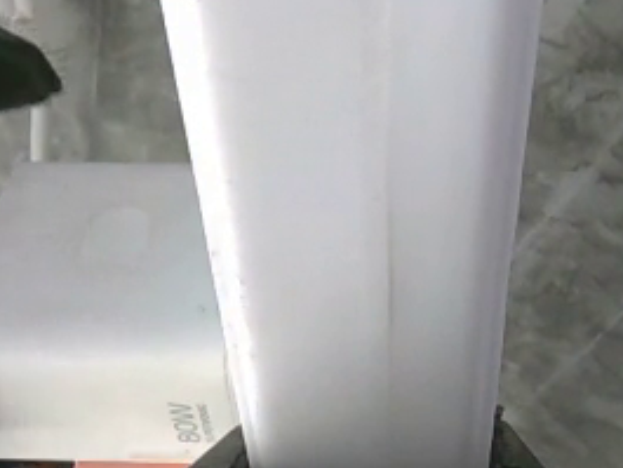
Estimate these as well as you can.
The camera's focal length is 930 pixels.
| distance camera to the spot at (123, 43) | 30.3cm |
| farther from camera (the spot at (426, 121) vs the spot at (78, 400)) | The spot at (78, 400) |
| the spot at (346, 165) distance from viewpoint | 8.7cm |
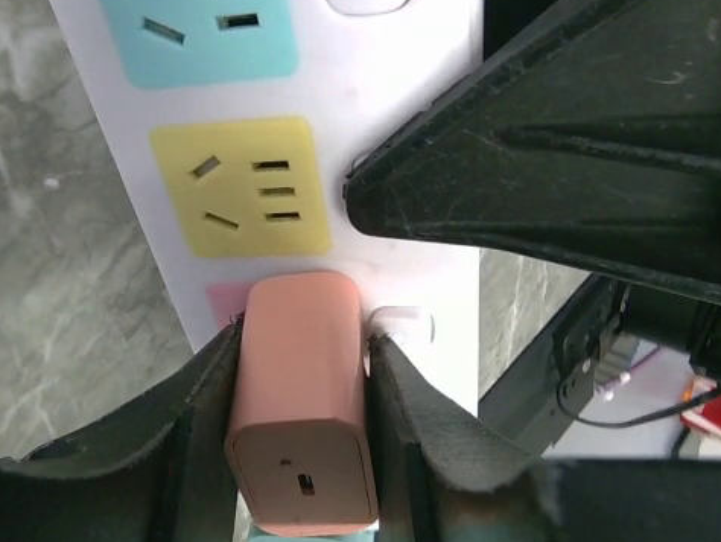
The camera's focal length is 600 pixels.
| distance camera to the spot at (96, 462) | 6.8cm |
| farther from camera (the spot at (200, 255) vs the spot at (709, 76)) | The spot at (200, 255) |
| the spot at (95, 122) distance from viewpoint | 17.5cm |
